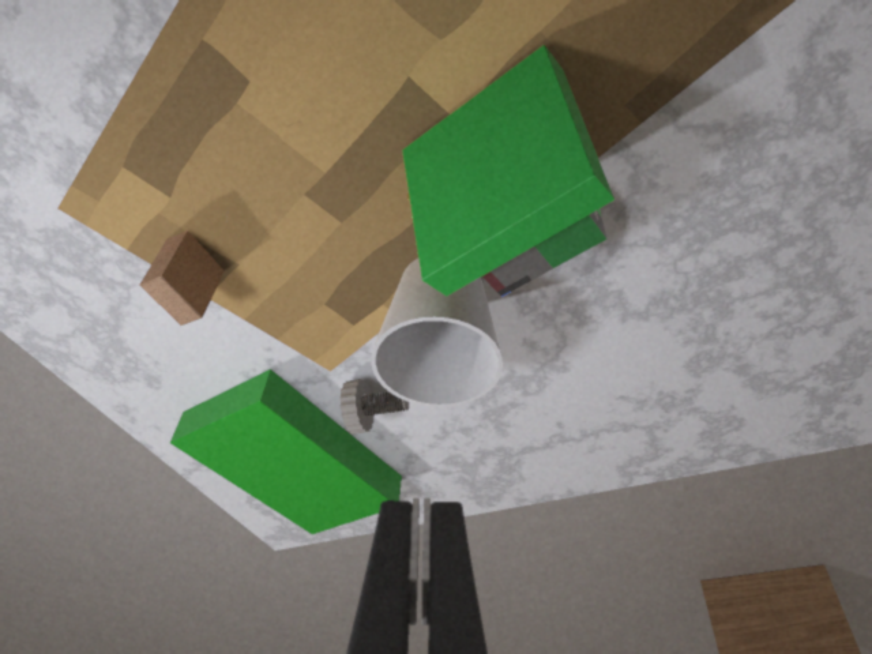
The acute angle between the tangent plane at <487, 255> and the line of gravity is 73°.
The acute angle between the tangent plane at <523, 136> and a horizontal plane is 73°.
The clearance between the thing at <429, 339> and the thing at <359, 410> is 73 mm.
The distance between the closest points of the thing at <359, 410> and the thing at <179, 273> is 139 mm.
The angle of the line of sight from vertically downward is 44°.
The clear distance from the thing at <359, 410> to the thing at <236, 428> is 40 mm.
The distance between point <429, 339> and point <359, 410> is 103 mm.
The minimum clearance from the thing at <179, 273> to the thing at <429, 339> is 128 mm.
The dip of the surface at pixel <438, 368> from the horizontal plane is 81°.
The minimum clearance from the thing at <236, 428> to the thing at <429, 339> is 148 mm.
